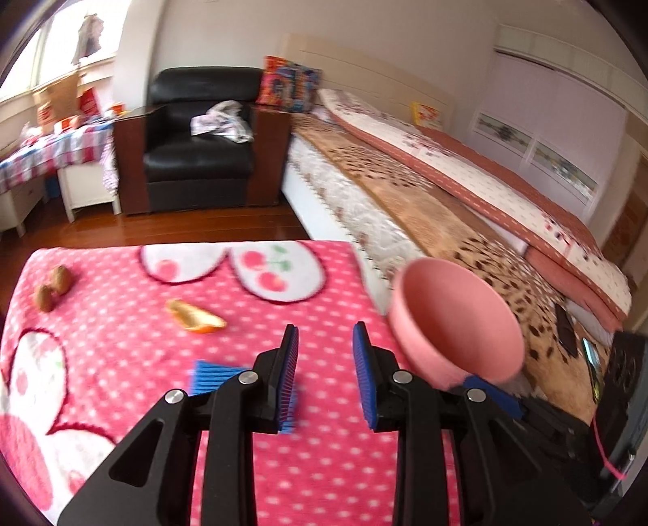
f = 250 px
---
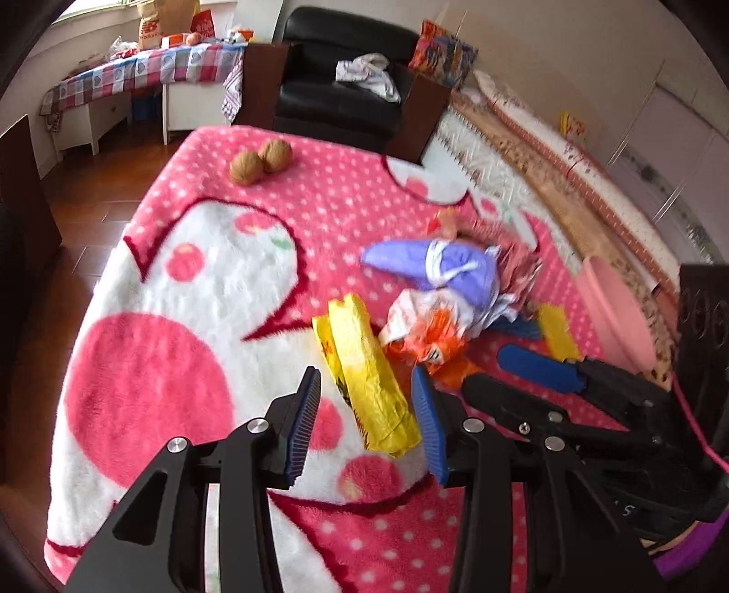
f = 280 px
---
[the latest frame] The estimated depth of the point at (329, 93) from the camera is 96 cm.
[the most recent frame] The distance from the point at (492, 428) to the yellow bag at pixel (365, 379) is 7 cm.
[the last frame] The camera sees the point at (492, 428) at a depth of 8 cm.
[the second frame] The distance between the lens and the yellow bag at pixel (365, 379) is 14 cm.
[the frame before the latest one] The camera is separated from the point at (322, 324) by 27 cm.
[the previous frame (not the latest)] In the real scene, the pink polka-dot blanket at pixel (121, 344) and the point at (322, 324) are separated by 22 cm, point to point.
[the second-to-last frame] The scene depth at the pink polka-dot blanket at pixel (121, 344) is 18 cm.
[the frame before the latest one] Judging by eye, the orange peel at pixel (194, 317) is 22 cm from the camera.
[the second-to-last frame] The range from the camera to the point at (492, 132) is 210 cm.
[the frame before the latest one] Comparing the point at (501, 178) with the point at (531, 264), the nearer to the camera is the point at (531, 264).
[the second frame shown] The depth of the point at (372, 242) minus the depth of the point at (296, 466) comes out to 16 cm.
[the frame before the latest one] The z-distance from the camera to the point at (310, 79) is 133 cm.
